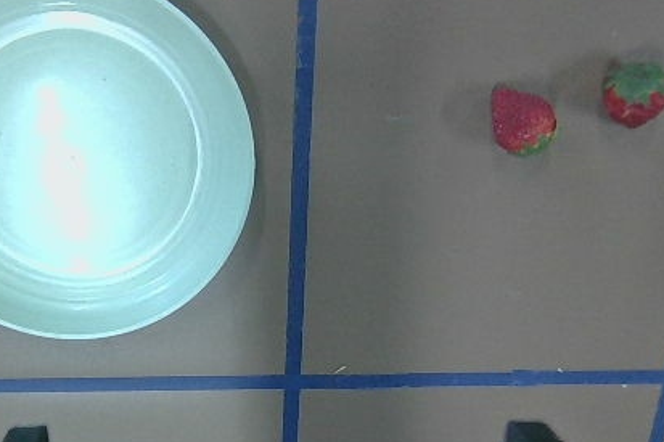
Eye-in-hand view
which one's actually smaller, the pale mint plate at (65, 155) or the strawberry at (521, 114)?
the strawberry
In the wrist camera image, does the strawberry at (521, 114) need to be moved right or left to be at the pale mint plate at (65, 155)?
left
